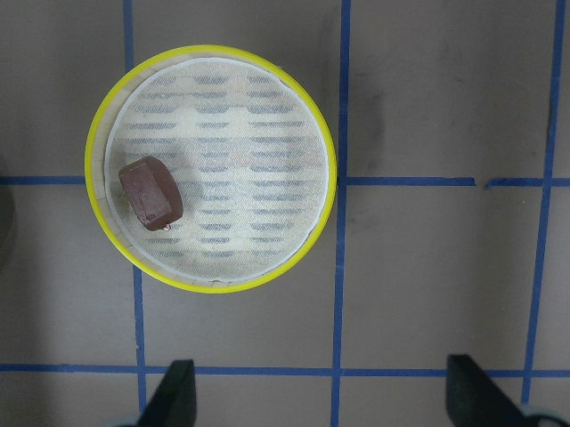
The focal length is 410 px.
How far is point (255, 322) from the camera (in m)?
0.505
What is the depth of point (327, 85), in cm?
46.3
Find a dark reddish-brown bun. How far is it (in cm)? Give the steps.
Location: (150, 191)
Opposite edges: (136, 161), (168, 225)
Size in pixels = √((168 − 136)² + (225 − 161)²) = 72 px
Real size ≈ 6.2 cm
Depth = focal length × real size ÷ size in pixels = 410 × 6.2 ÷ 72 = 35.3 cm
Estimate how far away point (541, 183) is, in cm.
47.5
